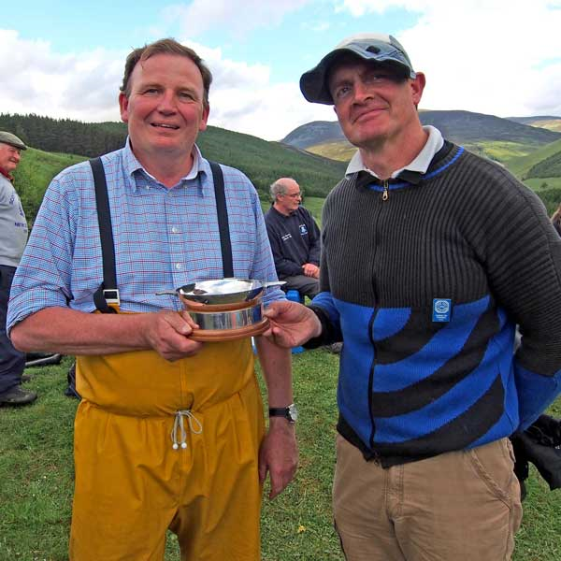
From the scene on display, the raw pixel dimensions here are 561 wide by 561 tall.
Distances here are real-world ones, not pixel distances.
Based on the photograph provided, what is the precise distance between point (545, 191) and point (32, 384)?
3341cm

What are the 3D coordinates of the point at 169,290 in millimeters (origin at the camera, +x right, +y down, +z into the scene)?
(-430, 38, 1771)

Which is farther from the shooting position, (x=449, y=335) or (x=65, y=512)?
(x=65, y=512)

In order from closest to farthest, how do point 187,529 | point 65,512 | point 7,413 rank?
1. point 187,529
2. point 65,512
3. point 7,413

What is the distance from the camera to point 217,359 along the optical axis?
1.75 meters

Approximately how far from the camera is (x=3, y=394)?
5.24 metres

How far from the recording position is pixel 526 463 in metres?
1.94

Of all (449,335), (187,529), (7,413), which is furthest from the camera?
(7,413)

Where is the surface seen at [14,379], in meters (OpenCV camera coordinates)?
(-3.10, 1.15, 5.31)

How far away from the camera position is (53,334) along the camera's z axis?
160cm

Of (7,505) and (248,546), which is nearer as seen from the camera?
(248,546)

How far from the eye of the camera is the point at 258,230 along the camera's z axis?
80.5 inches

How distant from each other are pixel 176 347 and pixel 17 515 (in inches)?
123

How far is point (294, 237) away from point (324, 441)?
3623mm

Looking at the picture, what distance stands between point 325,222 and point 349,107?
543 mm

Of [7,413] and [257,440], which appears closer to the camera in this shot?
[257,440]

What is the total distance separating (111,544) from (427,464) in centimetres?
121

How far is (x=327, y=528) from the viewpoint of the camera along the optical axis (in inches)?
133

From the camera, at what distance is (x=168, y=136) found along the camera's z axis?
5.80ft

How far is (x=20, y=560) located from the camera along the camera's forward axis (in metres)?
3.09

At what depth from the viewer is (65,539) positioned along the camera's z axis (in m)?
3.33

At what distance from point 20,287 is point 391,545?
1.73 metres

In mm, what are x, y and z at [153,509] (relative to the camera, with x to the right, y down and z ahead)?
(-478, 863, 1724)
